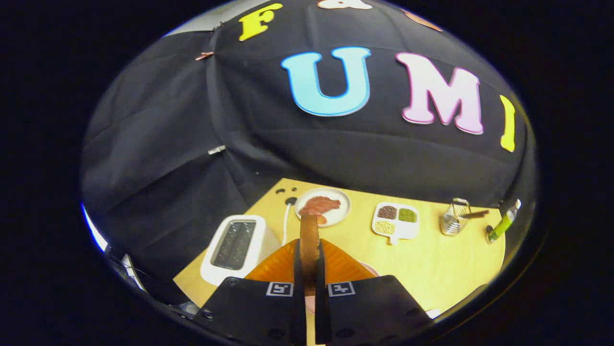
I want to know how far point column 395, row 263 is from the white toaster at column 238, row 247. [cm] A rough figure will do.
38
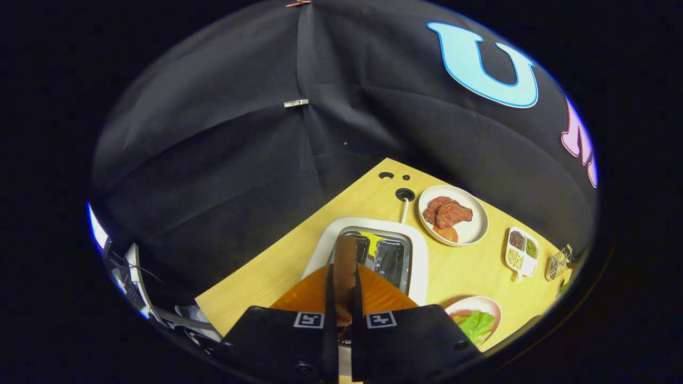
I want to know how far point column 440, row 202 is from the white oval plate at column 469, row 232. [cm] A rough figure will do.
12
